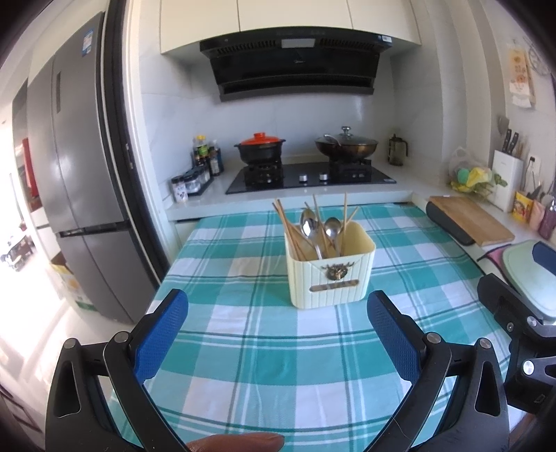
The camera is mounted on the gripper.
1. How far from the camera would you say the teal checked tablecloth located at (264, 351) is (metres)?
0.332
2. Depth estimate for the cream ribbed utensil holder located at (332, 274), please. In metres, please.
0.360
3. Distance of the teal checked tablecloth located at (264, 351) relative to the cream ribbed utensil holder located at (332, 274) (metres)?
0.180
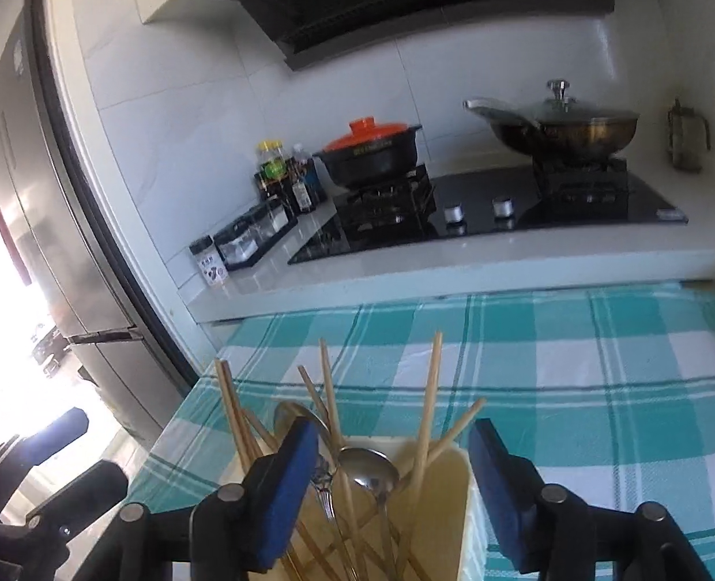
4. How far from the camera would you say the spoon located at (369, 467) is (metres)?
0.178
5. Depth estimate for the spot at pixel (485, 156), please. In metres, please.
0.899
6. Distance of the spot at pixel (485, 156) relative to the spoon located at (369, 467) (metres)?
0.933
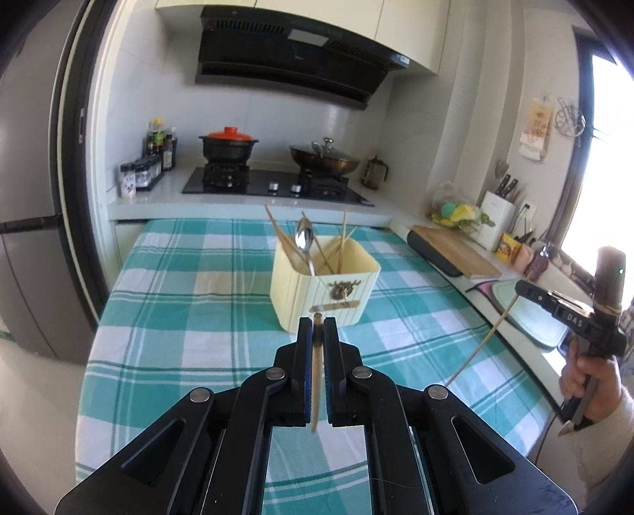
7. How far from the camera would you say the checked tablecloth located at (190, 317) is (metres)?
0.381
8. Depth estimate for the spot at pixel (387, 103), please. In metres, please.
1.199
9. Distance of the checked tablecloth located at (190, 317) relative to the spot at pixel (387, 103) (metres)?
1.480
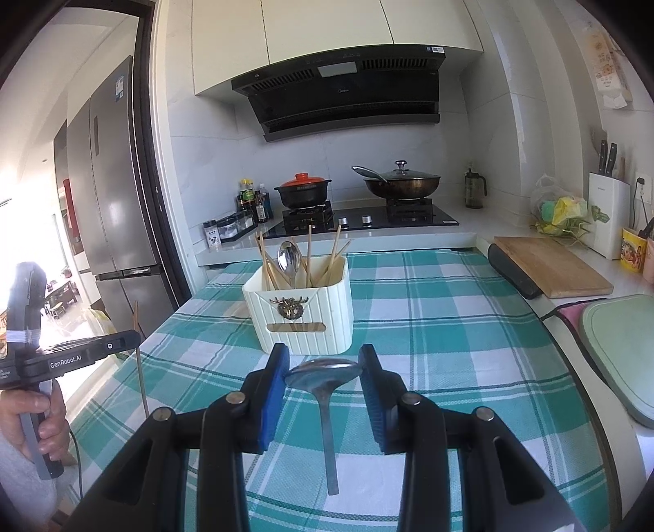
10. How far from the camera would you say the metal spoon located at (324, 375) is (metres)?
0.116
11. Depth estimate for the spot at pixel (356, 239), please. In metres, please.
0.770
12. Distance of the metal spoon located at (324, 375) relative to the spot at pixel (303, 327) (metres)?
0.271
